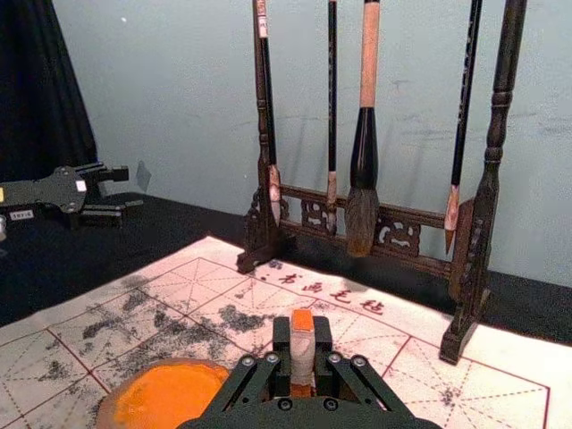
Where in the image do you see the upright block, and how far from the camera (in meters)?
(302, 357), 0.140 meters

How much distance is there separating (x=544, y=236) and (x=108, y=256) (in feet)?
1.816

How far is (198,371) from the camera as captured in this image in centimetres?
26.5

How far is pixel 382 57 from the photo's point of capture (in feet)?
1.390

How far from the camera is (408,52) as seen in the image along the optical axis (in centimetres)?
40.5

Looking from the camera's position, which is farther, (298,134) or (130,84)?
(130,84)

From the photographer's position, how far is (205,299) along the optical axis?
1.287ft

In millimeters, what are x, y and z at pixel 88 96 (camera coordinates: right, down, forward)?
(-481, -293, 861)

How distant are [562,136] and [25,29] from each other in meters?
1.025

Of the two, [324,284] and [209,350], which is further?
[324,284]

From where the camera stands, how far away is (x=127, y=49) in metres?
0.719

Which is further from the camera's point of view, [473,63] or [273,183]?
[273,183]

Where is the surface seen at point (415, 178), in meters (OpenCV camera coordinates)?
(0.165, -0.046, 0.442)

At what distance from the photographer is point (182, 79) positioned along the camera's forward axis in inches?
25.40

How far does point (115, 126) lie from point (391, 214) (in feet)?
2.403

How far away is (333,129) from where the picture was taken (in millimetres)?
343

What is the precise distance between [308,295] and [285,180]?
0.234m

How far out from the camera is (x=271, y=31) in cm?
50.8
